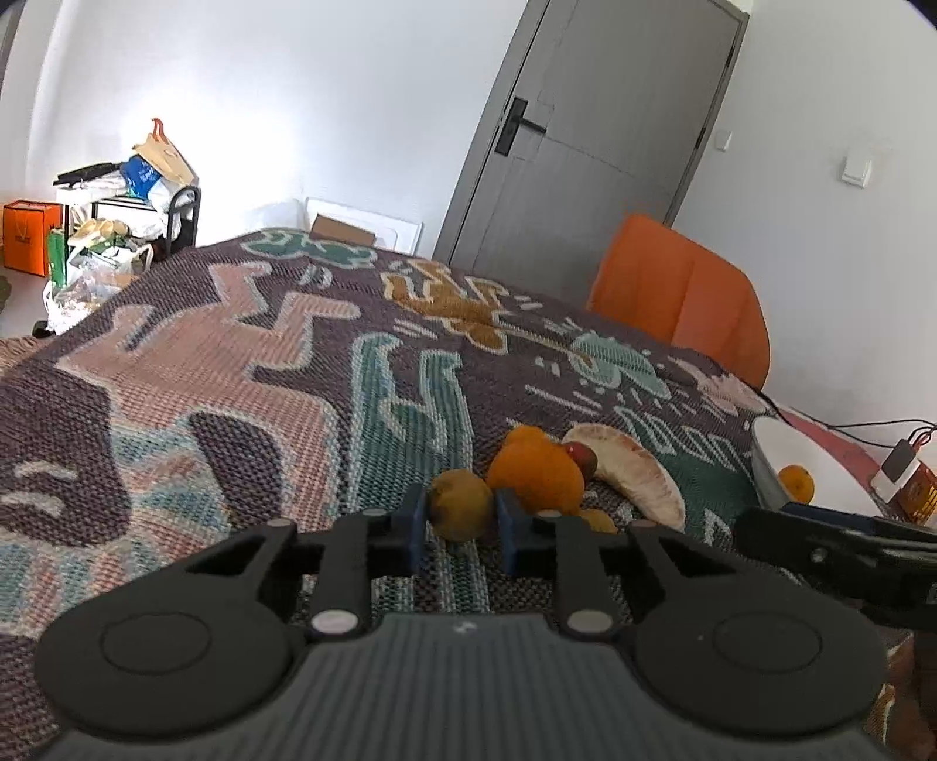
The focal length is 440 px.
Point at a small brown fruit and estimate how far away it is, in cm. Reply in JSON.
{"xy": [460, 507], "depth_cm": 13.5}
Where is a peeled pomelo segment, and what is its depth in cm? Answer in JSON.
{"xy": [630, 473], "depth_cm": 23.3}
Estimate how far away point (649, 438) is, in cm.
29.1
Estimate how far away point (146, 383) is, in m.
0.170
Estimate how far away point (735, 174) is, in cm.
122.4
